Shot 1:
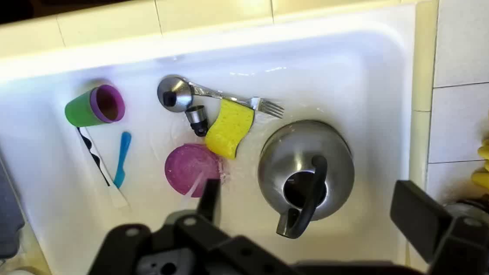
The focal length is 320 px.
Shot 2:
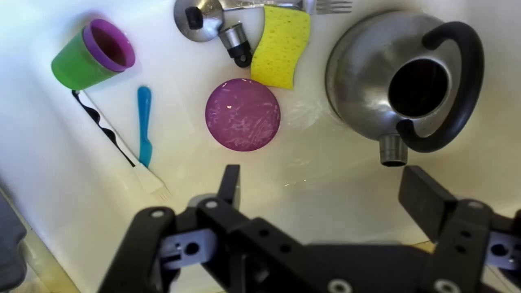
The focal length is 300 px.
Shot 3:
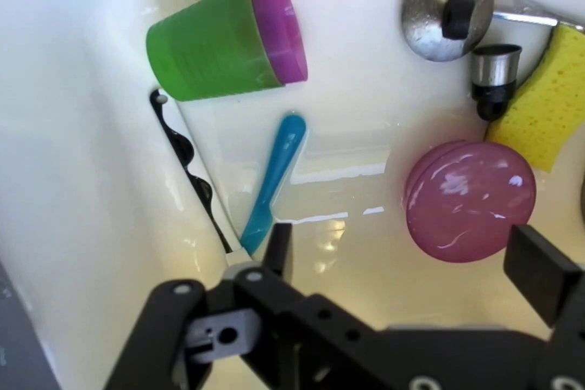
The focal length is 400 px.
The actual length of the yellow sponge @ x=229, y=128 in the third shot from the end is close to 11.9 cm.
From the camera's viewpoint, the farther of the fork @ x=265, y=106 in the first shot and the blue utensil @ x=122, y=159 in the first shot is the blue utensil.
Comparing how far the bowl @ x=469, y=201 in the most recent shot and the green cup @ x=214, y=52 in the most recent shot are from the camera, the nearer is the green cup.
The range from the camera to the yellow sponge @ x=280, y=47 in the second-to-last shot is 45.8 cm.
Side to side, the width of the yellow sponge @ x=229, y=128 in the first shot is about 7.1 cm.
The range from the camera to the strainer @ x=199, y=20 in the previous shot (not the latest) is 42.7 cm.
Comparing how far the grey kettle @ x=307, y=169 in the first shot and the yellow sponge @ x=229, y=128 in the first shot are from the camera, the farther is the yellow sponge.
